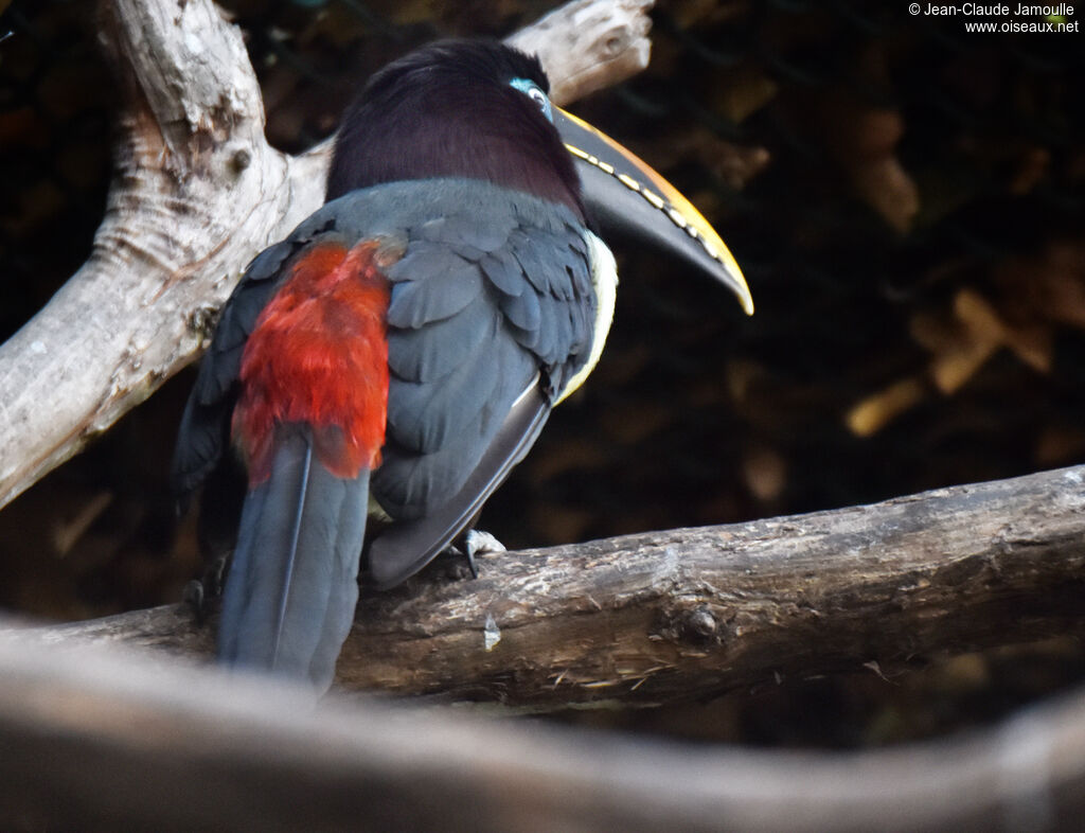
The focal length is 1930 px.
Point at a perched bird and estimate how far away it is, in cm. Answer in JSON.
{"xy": [411, 339], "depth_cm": 65.4}
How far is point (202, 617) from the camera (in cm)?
63.7
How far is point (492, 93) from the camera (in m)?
0.803
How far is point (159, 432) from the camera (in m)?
0.960
